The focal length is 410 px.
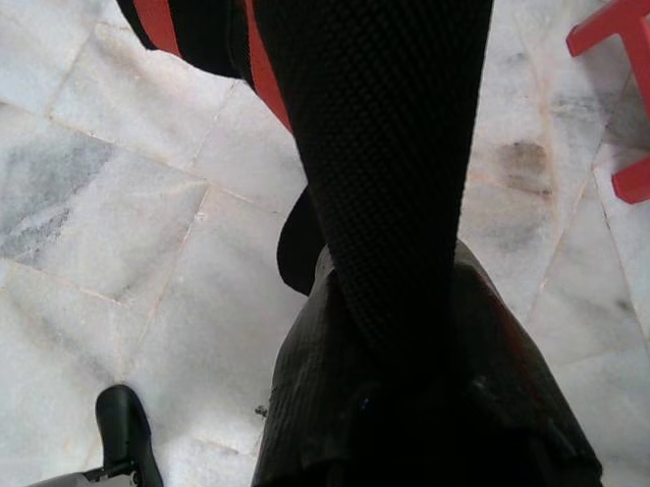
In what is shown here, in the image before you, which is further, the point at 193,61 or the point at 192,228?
the point at 192,228

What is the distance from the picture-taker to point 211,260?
0.694 meters

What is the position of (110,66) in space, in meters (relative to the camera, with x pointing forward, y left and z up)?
(0.722, 0.381, 0.315)

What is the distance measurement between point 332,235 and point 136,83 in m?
0.796

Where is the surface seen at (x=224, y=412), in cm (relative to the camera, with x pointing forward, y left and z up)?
(66.5, 16.2, -27.4)

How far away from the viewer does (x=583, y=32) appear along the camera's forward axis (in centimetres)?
73.7

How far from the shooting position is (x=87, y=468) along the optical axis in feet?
2.144

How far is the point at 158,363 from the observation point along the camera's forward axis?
67.2 centimetres

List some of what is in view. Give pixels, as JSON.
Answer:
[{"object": "black cloth", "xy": [386, 152]}]

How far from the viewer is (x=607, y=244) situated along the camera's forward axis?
2.447 feet

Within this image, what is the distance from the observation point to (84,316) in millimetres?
678

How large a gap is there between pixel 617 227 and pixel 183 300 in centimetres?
79.0

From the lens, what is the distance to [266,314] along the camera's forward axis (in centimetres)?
68.6

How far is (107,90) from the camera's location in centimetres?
71.9

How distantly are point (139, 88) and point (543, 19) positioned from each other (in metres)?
0.763

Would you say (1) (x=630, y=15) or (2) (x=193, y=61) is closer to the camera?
(2) (x=193, y=61)

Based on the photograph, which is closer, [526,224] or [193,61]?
[193,61]

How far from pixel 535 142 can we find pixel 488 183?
12.2cm
